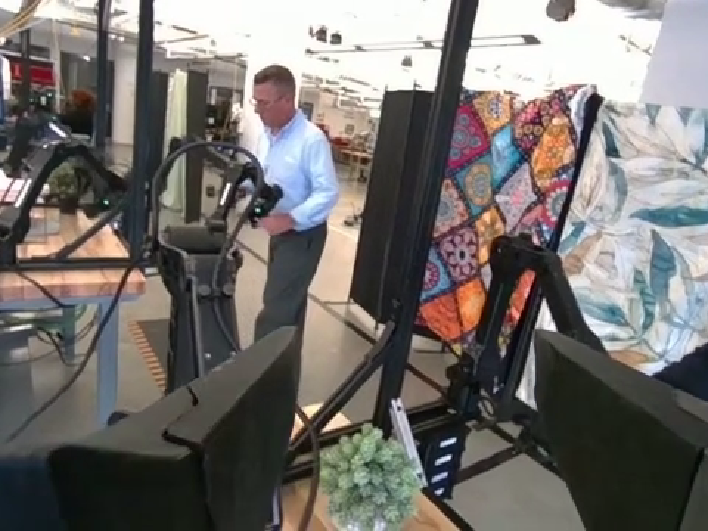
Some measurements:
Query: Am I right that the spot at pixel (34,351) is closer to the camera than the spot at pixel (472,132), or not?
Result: yep
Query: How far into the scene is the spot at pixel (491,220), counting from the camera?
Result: around 293cm
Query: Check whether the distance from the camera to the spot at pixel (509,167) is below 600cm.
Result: yep
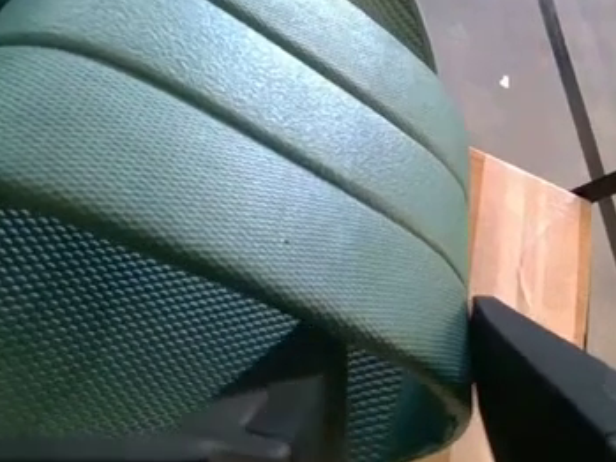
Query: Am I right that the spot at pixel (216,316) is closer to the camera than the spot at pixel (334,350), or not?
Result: nope
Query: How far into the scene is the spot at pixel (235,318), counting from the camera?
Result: around 11cm
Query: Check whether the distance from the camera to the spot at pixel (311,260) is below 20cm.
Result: yep
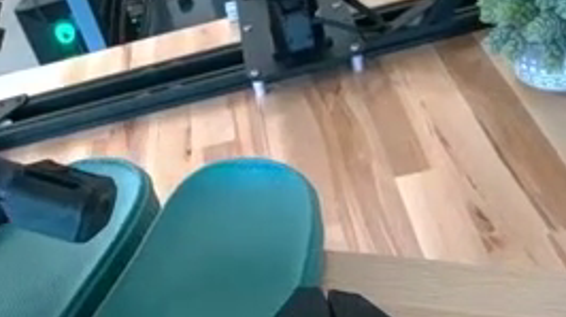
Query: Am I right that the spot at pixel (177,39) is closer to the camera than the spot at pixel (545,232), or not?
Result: nope
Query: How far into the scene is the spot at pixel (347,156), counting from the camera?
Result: around 62cm
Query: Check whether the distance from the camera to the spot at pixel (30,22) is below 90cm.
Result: nope
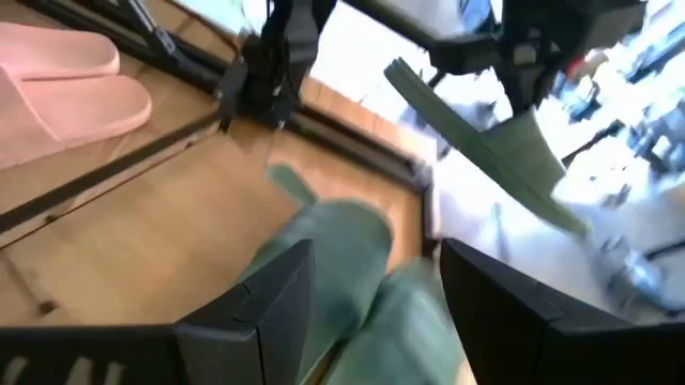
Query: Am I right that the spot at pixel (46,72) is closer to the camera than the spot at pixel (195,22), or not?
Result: yep
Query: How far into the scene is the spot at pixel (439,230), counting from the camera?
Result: around 66cm
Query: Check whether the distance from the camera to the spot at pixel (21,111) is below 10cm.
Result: nope
